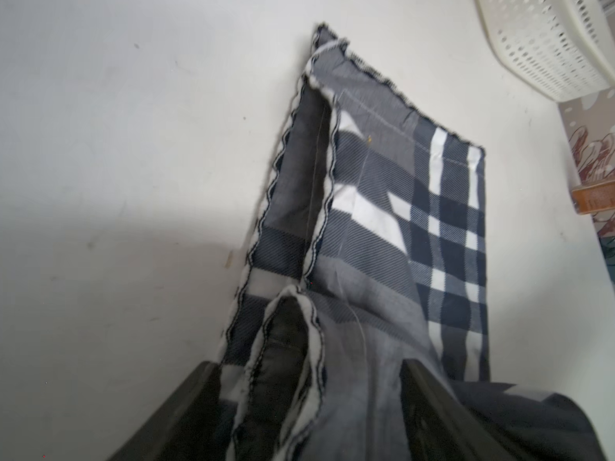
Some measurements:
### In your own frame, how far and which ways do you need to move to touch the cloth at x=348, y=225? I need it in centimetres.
right 2.0 cm, then up 2.1 cm, then forward 6.7 cm

